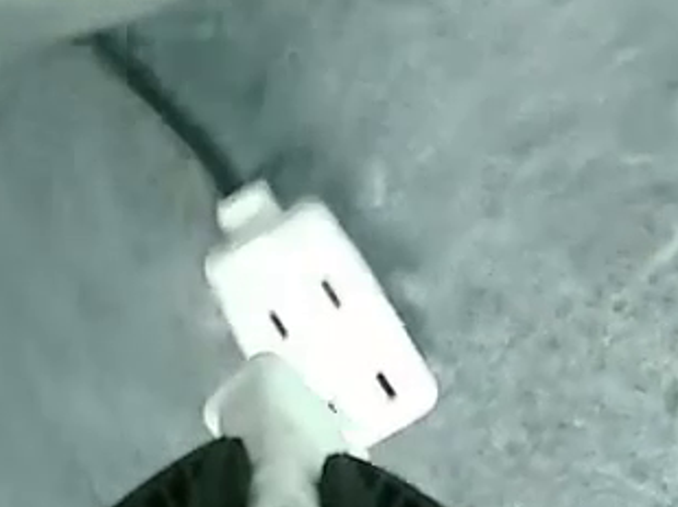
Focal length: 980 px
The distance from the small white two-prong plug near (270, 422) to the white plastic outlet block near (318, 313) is 2.6 inches.
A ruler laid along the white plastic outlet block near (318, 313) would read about 2.4 inches.
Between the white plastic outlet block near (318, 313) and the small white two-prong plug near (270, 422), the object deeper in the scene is the white plastic outlet block.
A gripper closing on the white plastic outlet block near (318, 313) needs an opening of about 1.2 inches.
